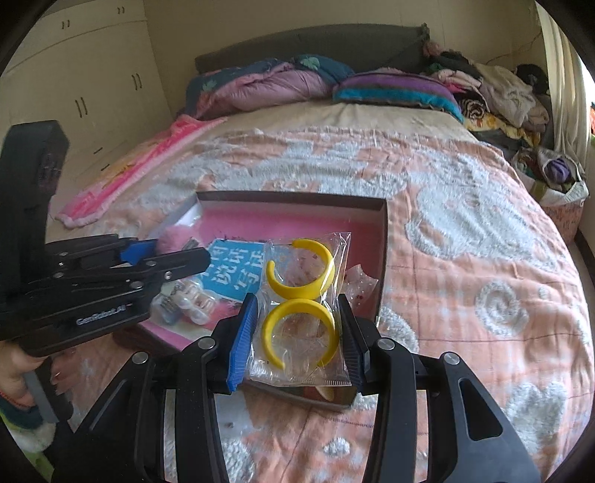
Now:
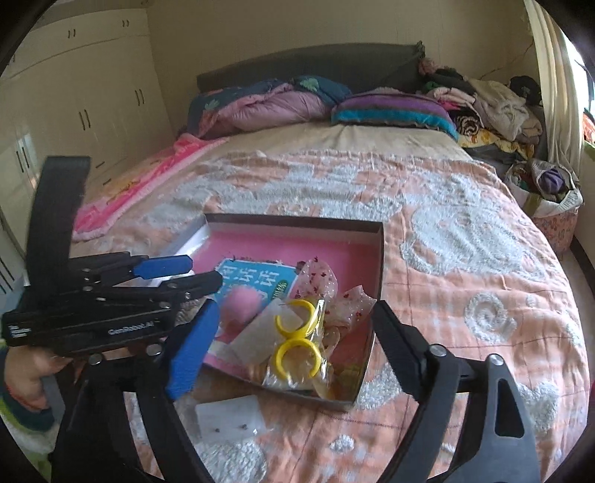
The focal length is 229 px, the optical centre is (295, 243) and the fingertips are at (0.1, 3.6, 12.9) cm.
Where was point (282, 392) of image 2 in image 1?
[269, 391]
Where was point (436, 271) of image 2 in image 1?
[444, 255]
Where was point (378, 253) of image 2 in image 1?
[381, 232]
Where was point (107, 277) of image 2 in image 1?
[88, 262]
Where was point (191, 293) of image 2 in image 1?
[173, 272]
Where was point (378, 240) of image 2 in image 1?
[381, 218]
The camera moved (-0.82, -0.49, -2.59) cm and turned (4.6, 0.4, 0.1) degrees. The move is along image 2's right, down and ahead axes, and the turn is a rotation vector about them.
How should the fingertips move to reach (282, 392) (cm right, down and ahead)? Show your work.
Match in image 1: (269, 391)
Lens distortion: too large to triangulate
Estimated depth ~ 14.2 cm
Right of the camera ~ -1.0 cm
Down from the camera ~ 11.0 cm
Offset = (right, down, depth) - fingertips = (-1.0, 11.0, 14.2) - (0.1, 3.6, 12.9) = (-1.1, 7.4, 1.3) cm
Between the fingers? no
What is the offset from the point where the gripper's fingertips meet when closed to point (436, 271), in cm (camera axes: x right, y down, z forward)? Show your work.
Match in image 1: (444, 255)
Lens distortion: too large to triangulate
Estimated depth ~ 24.6 cm
Right of the camera ~ 17.6 cm
Down from the camera ~ 3.6 cm
Offset = (right, down, depth) - fingertips = (17.6, 3.6, 24.6) - (0.1, 3.6, 12.9) = (17.5, 0.0, 11.7) cm
Between the fingers? no
